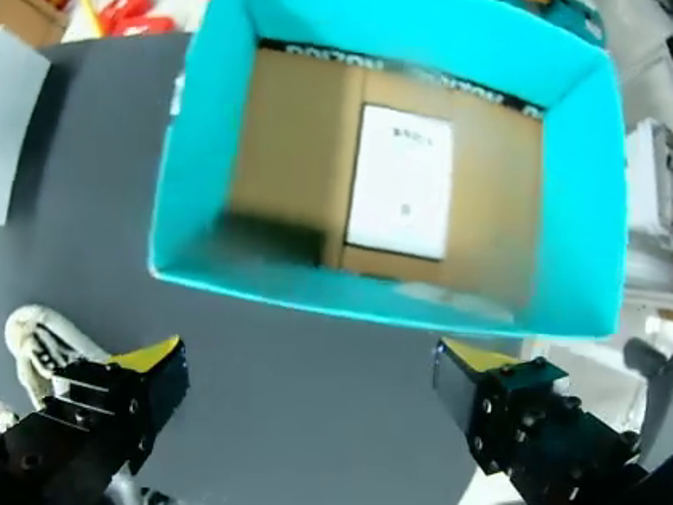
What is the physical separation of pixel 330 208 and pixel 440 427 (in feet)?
1.02

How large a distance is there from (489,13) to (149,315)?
50.0cm

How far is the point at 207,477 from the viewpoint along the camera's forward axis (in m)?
0.38

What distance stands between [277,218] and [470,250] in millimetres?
226

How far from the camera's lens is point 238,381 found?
373 millimetres

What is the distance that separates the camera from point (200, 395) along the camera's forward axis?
37.2cm

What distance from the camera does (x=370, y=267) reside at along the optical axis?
37.5 centimetres

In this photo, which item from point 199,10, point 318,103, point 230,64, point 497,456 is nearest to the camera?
point 497,456

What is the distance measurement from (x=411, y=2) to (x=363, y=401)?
17.05 inches

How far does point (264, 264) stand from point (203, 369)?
0.510ft

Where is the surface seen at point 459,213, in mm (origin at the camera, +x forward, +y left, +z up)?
(376, -144, 44)

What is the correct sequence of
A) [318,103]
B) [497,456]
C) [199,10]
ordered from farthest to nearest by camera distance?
1. [199,10]
2. [318,103]
3. [497,456]

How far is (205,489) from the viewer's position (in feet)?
1.23

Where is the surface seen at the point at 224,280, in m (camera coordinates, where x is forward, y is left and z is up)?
(0.242, 0.083, -0.021)

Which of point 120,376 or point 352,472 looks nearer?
point 120,376

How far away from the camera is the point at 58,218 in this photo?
0.36 metres

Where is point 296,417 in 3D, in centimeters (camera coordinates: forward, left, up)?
(37.7, 4.6, -20.3)

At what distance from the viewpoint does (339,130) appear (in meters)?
0.37

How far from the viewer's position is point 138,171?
0.36 m

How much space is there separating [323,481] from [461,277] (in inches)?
12.67

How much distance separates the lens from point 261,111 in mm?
363

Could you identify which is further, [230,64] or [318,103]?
[318,103]

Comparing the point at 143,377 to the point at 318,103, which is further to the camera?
the point at 318,103
